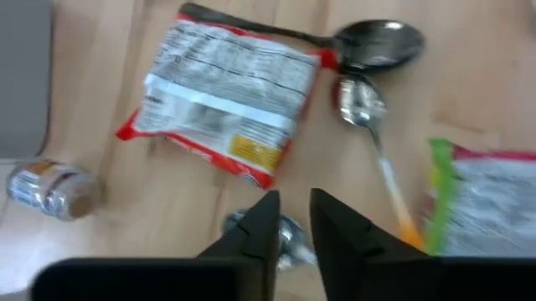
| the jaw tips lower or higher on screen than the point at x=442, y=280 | Higher |
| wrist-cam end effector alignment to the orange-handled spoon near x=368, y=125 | Right: 58 millimetres, then up: 9 millimetres |
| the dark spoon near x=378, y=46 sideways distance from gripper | Right: 62 millimetres |
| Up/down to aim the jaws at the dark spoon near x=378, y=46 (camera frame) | Up |
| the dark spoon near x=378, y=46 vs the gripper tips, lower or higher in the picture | Higher |
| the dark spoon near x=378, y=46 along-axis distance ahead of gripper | 98 millimetres |
